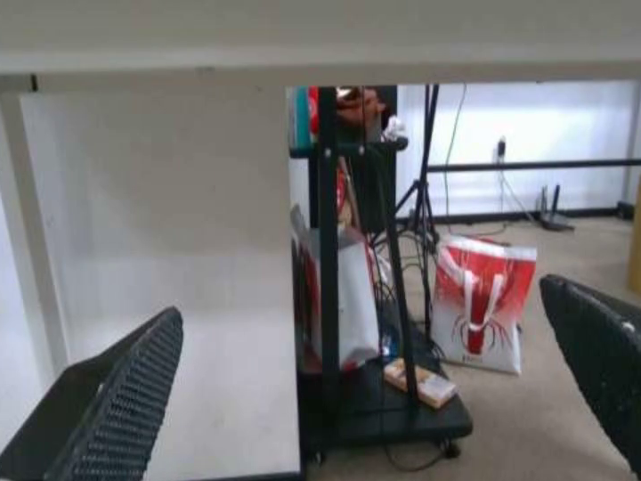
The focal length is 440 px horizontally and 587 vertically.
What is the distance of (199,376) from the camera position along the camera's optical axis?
2.915 ft

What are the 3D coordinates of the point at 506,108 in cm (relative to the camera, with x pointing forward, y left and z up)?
(299.6, -128.3, 67.5)

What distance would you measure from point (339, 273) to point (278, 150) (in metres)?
0.362

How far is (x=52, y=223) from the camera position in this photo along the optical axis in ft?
2.656

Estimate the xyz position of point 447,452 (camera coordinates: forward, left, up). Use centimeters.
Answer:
(106.2, -32.1, -40.0)

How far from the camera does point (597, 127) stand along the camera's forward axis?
10.046 feet

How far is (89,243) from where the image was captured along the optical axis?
0.820 metres

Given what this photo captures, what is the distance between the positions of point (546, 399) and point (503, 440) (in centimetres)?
24.6

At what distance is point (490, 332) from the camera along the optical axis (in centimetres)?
134.7

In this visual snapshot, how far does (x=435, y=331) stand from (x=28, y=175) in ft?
3.829

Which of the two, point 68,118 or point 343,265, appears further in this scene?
point 343,265

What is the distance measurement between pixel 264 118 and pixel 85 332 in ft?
1.564

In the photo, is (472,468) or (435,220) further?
(435,220)

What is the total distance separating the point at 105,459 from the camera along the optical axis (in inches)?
3.24

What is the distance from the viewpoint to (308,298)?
3.859ft

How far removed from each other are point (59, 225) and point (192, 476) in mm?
474

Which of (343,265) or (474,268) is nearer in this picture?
(343,265)

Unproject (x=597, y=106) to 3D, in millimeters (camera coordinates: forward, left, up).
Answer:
(3036, -1950, 701)

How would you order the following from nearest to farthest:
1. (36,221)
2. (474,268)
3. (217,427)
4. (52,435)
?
1. (52,435)
2. (36,221)
3. (217,427)
4. (474,268)

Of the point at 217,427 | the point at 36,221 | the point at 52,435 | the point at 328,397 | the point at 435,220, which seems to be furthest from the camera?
the point at 435,220

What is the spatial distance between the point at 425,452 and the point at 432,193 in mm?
2145

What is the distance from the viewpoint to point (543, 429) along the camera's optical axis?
1132mm

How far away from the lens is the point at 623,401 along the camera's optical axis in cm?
8.5
